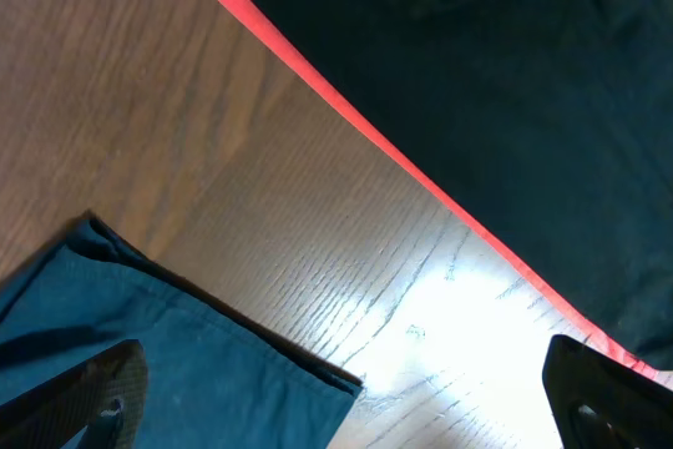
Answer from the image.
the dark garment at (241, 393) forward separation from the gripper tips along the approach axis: 6.5 inches.
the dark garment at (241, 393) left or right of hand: Left.
